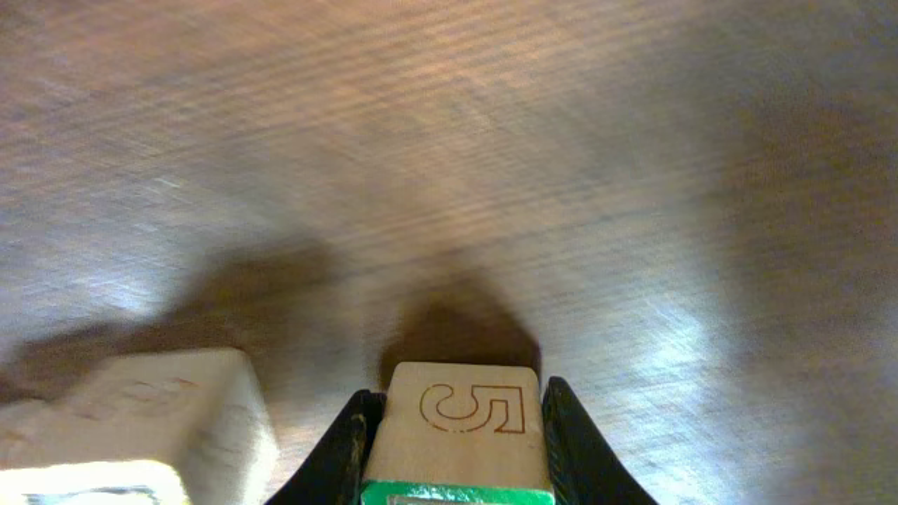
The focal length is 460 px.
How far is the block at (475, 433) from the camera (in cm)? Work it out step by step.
Actual size ≈ 2.7 cm
Edges: (378, 433), (542, 433)
Size in the image = 542 − 378 = 164 px
Distance = focal length × actual size ÷ size in the image = 460 × 2.7 ÷ 164 = 7.6 cm
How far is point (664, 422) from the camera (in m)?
0.106
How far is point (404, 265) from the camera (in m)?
0.089
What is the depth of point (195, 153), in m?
0.081
